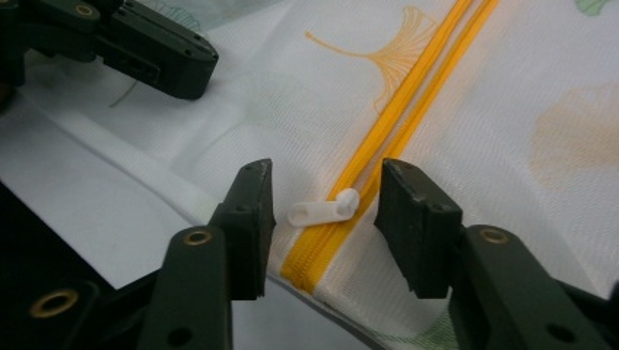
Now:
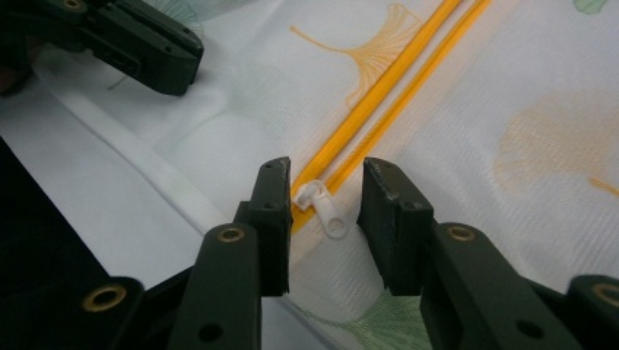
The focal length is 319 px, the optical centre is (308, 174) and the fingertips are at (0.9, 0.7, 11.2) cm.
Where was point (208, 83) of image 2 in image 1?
[220, 93]
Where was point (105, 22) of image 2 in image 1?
[120, 28]
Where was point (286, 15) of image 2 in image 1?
[299, 21]
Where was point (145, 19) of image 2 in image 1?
[158, 24]
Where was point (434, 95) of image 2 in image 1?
[458, 95]
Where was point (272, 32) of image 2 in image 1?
[285, 39]
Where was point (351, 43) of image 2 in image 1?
[370, 47]
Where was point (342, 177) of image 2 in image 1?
[377, 182]
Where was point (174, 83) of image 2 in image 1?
[191, 88]
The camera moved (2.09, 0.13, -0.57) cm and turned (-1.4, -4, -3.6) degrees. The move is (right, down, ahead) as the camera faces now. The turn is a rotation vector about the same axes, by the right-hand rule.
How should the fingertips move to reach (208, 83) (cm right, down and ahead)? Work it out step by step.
Same point in image 1: (220, 93)
Lens distortion: small
With the camera's turn undone = (220, 93) rotated by (1.4, 4, 3.6) degrees = (248, 81)
Parallax in x = 248 − 208 = 40 px
Pixels from centre = 248 − 308 = -60 px
Depth = (focal length × move right − pixels from centre × move ahead) / parallax = (319 × 2.09 − (-60) × (-0.57)) / 40 = (666.71 − 34.2) / 40 = 632.51 / 40 = 15.8 cm
Right of the camera = (x − centre x) × depth / focal length = (208 − 308) × 15.8 / 319 = -5.0 cm
Down from the camera = (y − centre y) × depth / focal length = (83 − 174) × 15.8 / 319 = -4.5 cm
Offset = (right, down, depth) − fingertips = (-5.0, -4.5, 15.8) − (0.9, 0.7, 11.2) = (-5.9, -5.2, 4.6) cm
If I closed now, would that point be between the fingertips? no
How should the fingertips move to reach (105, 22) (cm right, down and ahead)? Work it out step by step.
Same point in image 1: (120, 28)
Lens distortion: small
With the camera's turn undone = (120, 28) rotated by (1.4, 4, 3.6) degrees = (156, 13)
Parallax in x = 156 − 105 = 51 px
Pixels from centre = 156 − 308 = -152 px
Depth = (focal length × move right − pixels from centre × move ahead) / parallax = (319 × 2.09 − (-152) × (-0.57)) / 51 = (666.71 − 86.64) / 51 = 580.07 / 51 = 11.4 cm
Right of the camera ≈ -7.4 cm
Down from the camera ≈ -5.5 cm
Offset = (right, down, depth) − fingertips = (-7.4, -5.5, 11.4) − (0.9, 0.7, 11.2) = (-8.3, -6.2, 0.2) cm
If I closed now, would that point be between the fingertips? no
